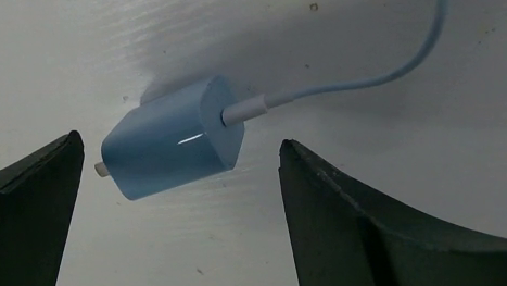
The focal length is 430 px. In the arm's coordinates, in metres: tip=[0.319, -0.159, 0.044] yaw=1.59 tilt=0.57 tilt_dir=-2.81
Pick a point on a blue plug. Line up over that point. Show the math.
Blue plug: at (173, 141)
Where the gripper would land: (180, 146)
Gap right in the image ≈ -0.002 m
Gap up in the image ≈ 0.003 m
Image right, in the arm's axes = (cos(yaw), sin(yaw)) = (cos(1.59), sin(1.59)) = (-0.019, 1.000)
Image up, in the arm's axes = (-sin(yaw), cos(yaw)) = (-1.000, -0.019)
Move = gap right * image right + gap up * image up = -0.002 * (-0.019, 1.000) + 0.003 * (-1.000, -0.019) = (-0.003, -0.002) m
Goal = tip + move = (0.319, -0.159) + (-0.003, -0.002) = (0.316, -0.161) m
Distance to move = sqrt((-0.003)^2 + (-0.002)^2) = 0.004 m
Lined up before moving (within 0.02 m)? 0.004 < 0.02, so yes
